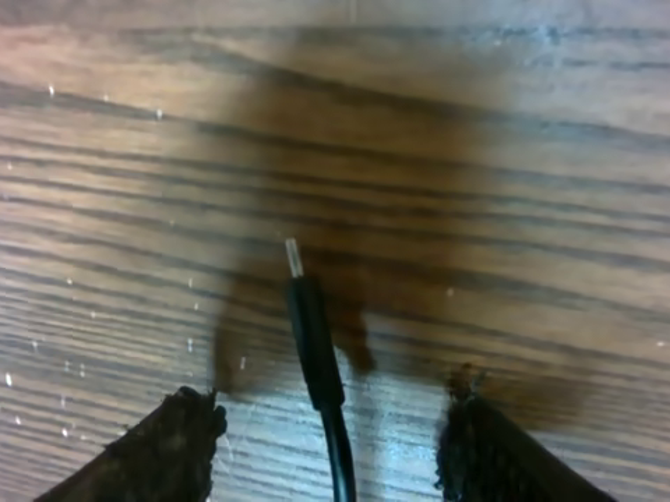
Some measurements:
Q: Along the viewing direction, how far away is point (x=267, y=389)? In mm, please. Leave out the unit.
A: 104
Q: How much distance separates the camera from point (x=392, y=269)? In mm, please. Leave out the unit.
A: 91
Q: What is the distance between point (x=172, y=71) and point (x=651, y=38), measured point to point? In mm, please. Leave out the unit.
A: 85
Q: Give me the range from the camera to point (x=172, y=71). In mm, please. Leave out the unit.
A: 88
